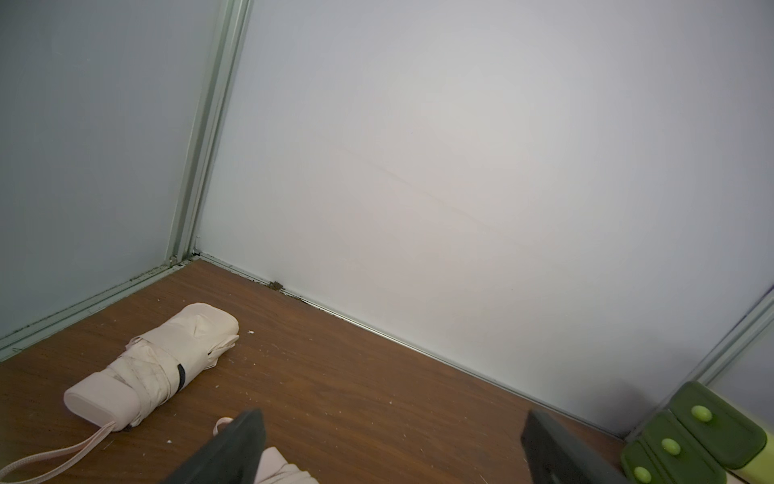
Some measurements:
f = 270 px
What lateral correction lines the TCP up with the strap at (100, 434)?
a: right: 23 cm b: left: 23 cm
b

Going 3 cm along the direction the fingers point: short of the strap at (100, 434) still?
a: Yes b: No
a

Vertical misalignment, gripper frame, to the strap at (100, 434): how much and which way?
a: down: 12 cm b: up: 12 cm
a

